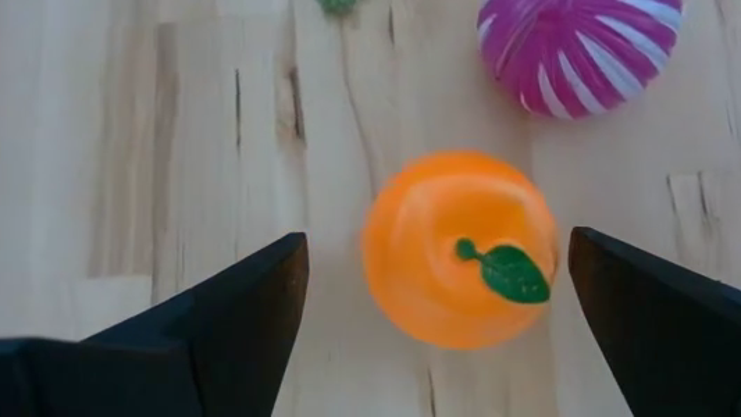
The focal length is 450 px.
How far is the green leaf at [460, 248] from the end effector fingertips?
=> 0.7 cm
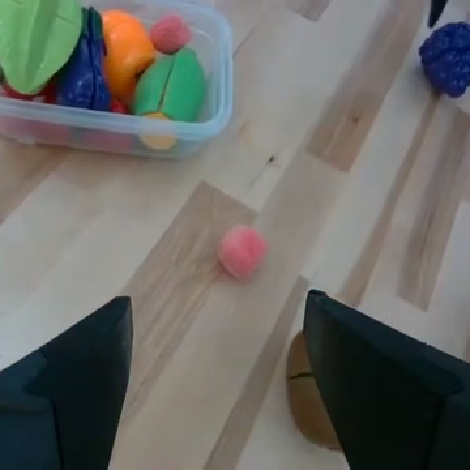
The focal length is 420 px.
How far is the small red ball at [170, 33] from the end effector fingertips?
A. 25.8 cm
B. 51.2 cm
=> A
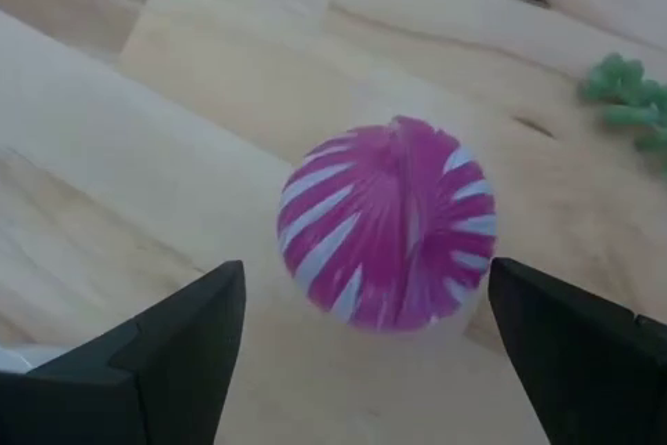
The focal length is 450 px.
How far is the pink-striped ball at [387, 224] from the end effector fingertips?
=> 1.6 cm
